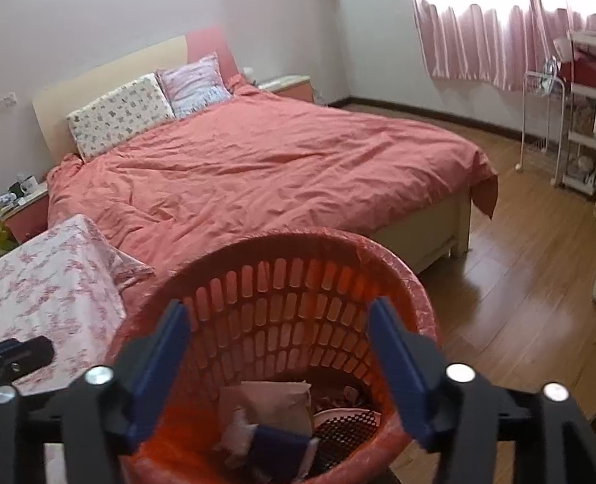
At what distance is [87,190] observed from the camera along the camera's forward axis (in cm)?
144.4

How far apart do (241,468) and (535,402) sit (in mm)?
381

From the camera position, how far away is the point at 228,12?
7.487ft

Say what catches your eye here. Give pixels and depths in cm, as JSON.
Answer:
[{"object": "red plastic basket", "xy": [282, 242], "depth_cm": 37.0}, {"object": "blue-and-white packet", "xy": [277, 455], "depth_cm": 34.9}, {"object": "coral cover", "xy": [271, 174], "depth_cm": 110.2}]

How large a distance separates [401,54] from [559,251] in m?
2.02

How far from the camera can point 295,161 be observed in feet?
3.82

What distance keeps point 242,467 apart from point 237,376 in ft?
0.41

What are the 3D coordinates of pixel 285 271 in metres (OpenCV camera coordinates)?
(-0.014, 0.033, 0.391)

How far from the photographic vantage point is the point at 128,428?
0.07 meters

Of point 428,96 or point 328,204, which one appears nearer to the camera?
point 328,204

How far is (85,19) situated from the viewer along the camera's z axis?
5.721ft

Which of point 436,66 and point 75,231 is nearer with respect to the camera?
point 75,231

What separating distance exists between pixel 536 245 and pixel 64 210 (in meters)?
2.08

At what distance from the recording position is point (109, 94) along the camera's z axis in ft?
6.29

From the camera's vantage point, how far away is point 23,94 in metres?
1.71

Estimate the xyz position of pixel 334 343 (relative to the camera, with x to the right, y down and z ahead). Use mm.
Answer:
(47, 130, 433)

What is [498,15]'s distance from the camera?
1530mm

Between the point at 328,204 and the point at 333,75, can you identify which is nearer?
the point at 328,204
